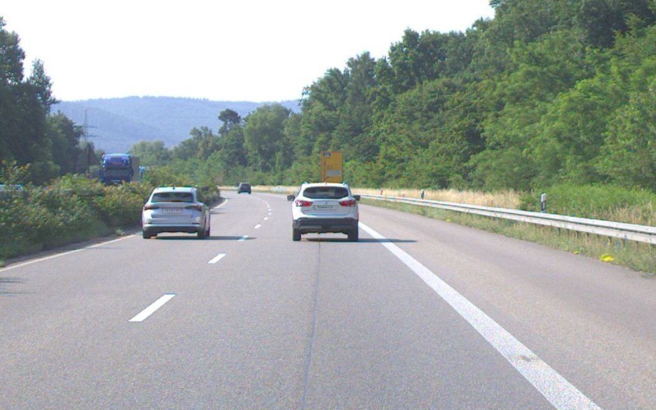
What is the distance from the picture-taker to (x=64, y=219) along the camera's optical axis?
170 feet

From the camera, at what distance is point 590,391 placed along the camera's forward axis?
16.2 meters

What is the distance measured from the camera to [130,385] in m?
16.5

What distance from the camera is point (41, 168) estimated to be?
5314 centimetres

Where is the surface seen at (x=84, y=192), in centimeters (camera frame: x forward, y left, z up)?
(6250, 691, 35)

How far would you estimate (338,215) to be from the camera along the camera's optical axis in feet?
190

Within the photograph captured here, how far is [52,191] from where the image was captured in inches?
2225

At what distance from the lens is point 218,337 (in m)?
21.5

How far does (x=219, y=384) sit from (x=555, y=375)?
276cm

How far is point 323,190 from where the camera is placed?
190 feet

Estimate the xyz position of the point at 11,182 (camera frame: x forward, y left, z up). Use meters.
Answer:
(49.80, 7.17, 0.50)

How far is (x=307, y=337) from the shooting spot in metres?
21.5

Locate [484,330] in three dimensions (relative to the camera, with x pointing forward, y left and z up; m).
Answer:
(22.71, -1.62, -1.29)
